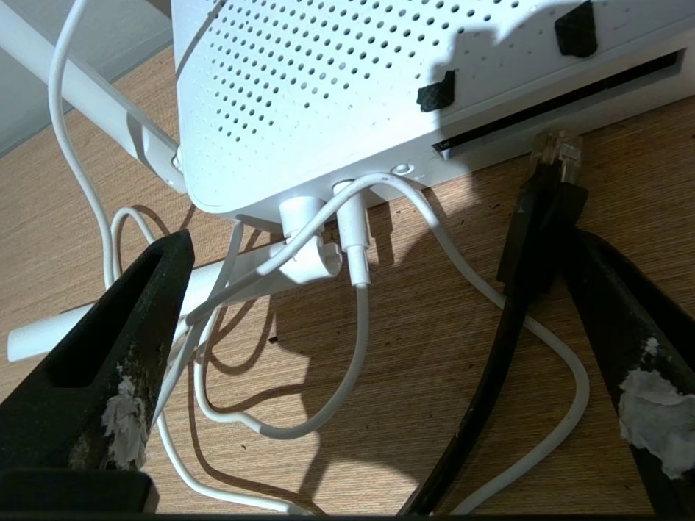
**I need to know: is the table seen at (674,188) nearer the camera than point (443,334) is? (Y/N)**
Y

